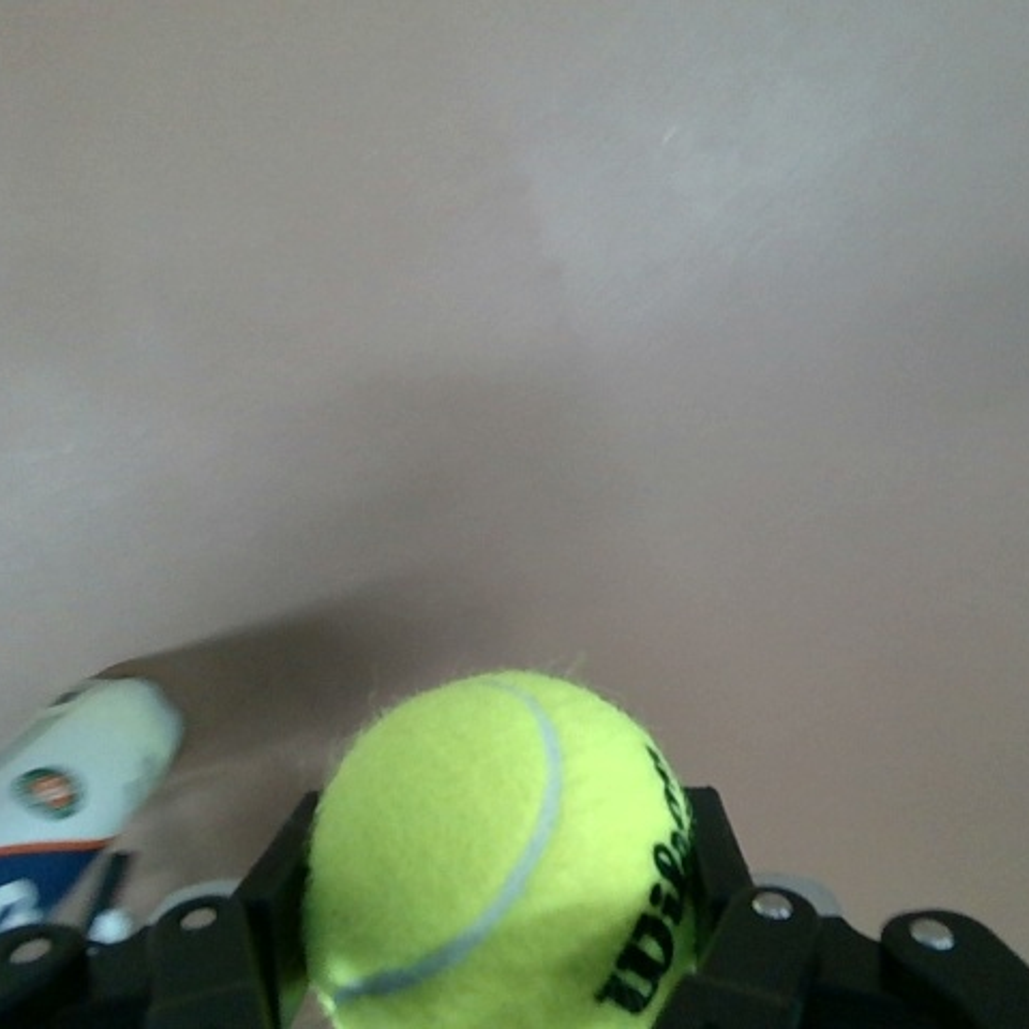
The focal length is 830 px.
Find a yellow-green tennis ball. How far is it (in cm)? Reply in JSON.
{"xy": [504, 826], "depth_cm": 12.2}
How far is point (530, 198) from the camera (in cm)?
43.2
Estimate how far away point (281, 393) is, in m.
0.450
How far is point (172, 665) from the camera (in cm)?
48.6
